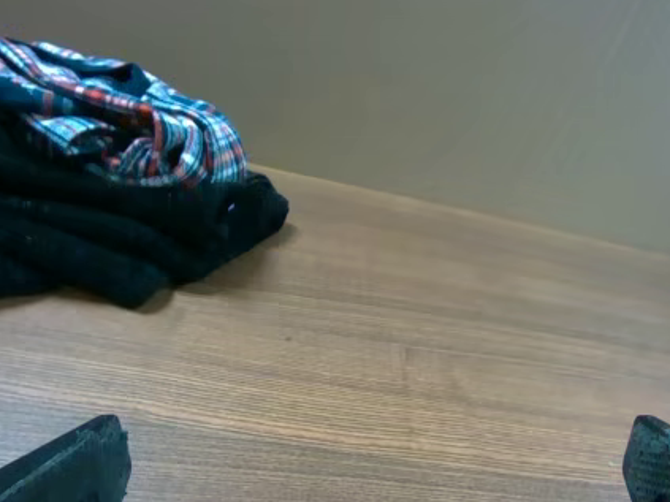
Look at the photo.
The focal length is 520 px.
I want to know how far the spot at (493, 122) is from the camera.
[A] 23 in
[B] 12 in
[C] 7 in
[A]
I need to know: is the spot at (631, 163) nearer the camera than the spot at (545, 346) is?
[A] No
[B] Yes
[A]
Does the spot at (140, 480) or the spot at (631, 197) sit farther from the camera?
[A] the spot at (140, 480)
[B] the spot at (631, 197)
[B]
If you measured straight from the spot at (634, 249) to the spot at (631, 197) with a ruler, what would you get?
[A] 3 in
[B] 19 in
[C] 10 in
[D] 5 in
[A]
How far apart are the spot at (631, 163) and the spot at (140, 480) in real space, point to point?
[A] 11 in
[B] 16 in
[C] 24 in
[C]
